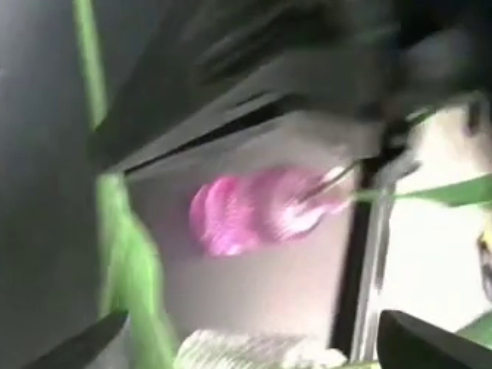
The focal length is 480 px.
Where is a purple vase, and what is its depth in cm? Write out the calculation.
Location: (253, 210)
Edges: (256, 172), (274, 243)
Span in pixels = √((274 − 256)² + (243 − 172)²) = 73 px
Real span ≈ 5.7 cm
Depth = focal length × real span ÷ span in pixels = 480 × 5.7 ÷ 73 = 37.5 cm
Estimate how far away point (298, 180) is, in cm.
34.3
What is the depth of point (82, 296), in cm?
33.8
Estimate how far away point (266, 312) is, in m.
0.456
